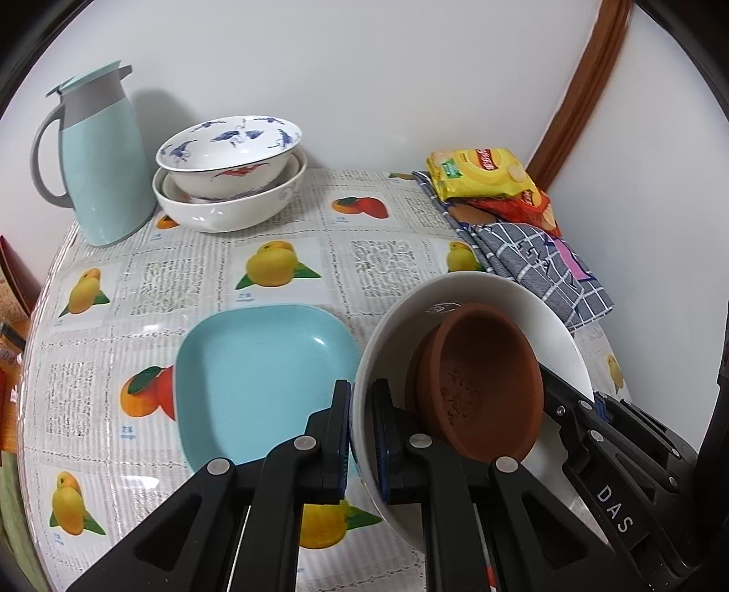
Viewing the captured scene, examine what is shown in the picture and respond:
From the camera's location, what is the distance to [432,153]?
0.43 m

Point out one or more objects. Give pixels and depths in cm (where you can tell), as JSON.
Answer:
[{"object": "large white bowl", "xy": [510, 300], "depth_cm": 12.5}, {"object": "light blue jug", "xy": [98, 154]}, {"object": "light blue square plate", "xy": [259, 374], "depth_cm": 21.2}, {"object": "folded grey checked cloth", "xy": [542, 259], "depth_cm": 37.0}, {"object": "brown clay dish", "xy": [478, 382], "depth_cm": 13.0}]

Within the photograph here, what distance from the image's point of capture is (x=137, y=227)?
0.28 metres

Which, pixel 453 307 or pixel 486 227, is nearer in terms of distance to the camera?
pixel 453 307

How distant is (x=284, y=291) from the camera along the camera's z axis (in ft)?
0.89

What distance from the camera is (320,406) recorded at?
8.32 inches

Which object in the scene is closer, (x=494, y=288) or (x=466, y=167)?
(x=494, y=288)

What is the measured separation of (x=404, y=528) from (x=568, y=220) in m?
0.74

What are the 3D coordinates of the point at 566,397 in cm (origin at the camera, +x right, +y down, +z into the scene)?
(10.0, 3.9, 10.5)

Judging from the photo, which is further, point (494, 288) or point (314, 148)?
point (314, 148)

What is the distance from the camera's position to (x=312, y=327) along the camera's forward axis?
0.749 feet

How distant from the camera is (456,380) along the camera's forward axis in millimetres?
127

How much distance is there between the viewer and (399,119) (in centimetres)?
39.7

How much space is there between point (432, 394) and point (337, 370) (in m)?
0.14

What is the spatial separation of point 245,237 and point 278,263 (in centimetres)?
6.6

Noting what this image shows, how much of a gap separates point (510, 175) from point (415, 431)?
463mm

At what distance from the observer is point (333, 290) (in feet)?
0.94

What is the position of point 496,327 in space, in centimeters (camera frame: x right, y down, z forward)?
(6.4, 0.5, 12.0)
